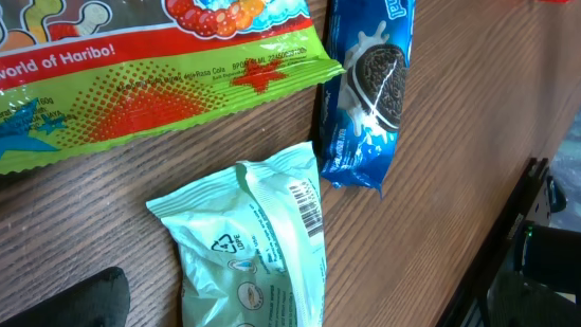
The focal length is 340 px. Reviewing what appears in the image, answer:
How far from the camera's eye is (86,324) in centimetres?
7.2

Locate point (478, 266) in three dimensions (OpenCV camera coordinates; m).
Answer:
(0.208, 0.113, 0.368)

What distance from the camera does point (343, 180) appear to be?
0.190 metres

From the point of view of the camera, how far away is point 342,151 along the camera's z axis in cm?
18.2

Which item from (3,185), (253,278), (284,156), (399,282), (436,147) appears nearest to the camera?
(3,185)

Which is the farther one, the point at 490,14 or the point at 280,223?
the point at 490,14

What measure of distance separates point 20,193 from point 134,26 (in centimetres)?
7.1

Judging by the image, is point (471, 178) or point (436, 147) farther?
point (471, 178)

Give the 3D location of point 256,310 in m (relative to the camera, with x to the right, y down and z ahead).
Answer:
(-0.014, 0.063, 0.148)

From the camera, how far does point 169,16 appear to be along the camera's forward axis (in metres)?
0.103

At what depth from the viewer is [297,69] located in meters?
0.128

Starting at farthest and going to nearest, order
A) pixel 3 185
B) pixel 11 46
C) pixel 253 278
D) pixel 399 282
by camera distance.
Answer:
pixel 399 282 → pixel 253 278 → pixel 3 185 → pixel 11 46

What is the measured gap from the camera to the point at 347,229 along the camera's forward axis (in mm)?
229

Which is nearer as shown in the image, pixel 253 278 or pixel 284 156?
pixel 253 278

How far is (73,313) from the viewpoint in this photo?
0.225 feet

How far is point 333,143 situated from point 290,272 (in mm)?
76

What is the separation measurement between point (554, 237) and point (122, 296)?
1.307ft

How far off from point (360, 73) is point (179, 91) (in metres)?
0.104

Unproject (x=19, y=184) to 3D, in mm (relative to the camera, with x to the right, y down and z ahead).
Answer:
(-93, 7, 121)

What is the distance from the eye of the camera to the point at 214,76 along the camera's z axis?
0.119m

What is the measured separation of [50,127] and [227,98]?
2.14 inches

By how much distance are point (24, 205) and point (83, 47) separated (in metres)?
0.061

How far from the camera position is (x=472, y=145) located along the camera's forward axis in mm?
341
